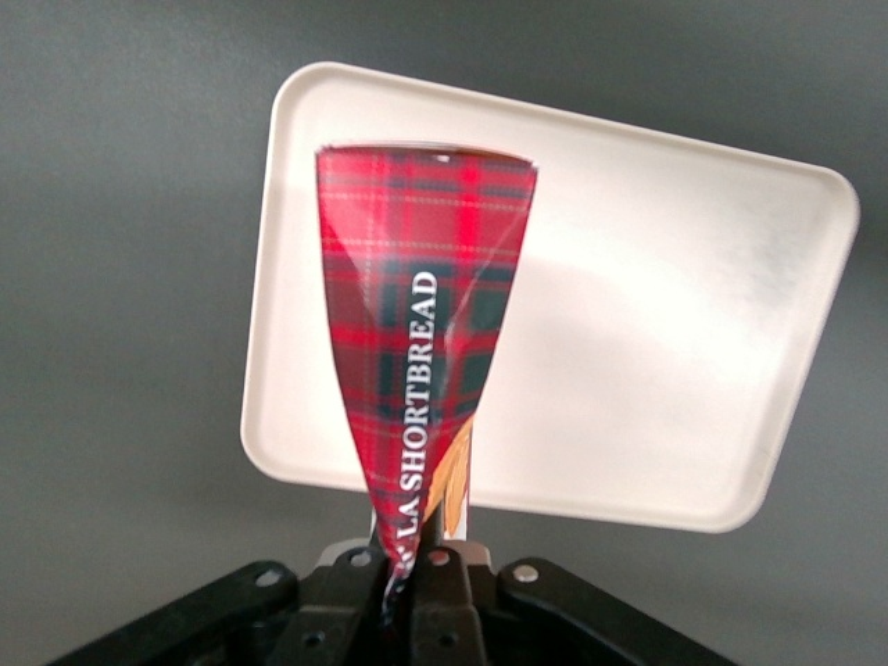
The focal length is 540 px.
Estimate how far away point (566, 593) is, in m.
0.103
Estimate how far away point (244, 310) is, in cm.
34.5
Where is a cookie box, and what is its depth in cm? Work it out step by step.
Location: (421, 342)
Edge pixels: (425, 147), (425, 522)
Size in the image = 522 - 147 = 375 px
Actual size: about 7.7 cm
Distance from the camera = focal length * actual size / size in the image = 540 * 7.7 / 375 = 11.1 cm
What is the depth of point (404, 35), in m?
0.314
